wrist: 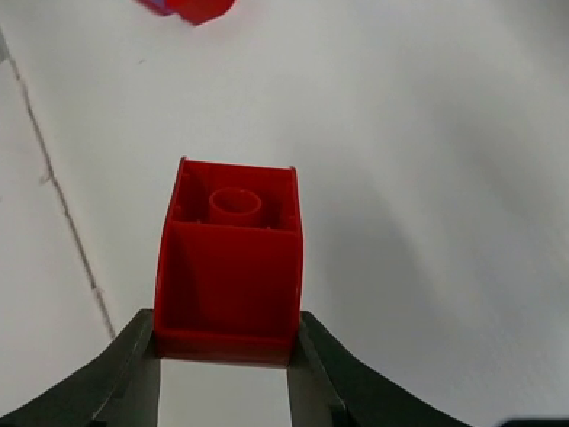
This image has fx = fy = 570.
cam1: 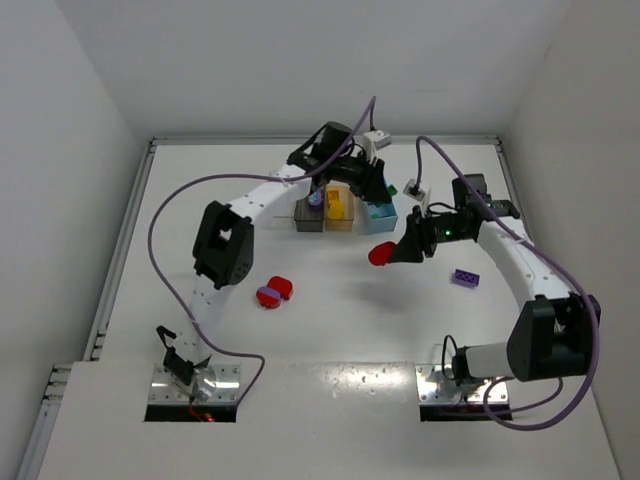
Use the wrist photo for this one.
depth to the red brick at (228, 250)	0.128 m.
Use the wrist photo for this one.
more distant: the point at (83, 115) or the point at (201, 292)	The point at (83, 115).
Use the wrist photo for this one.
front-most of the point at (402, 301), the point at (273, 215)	The point at (273, 215).
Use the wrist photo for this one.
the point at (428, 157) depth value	0.310 m.
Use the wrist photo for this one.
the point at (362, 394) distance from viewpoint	0.090 m.
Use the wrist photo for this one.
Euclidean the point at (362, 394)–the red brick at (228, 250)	0.050 m.
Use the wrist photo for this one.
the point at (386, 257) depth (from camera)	0.313 m.
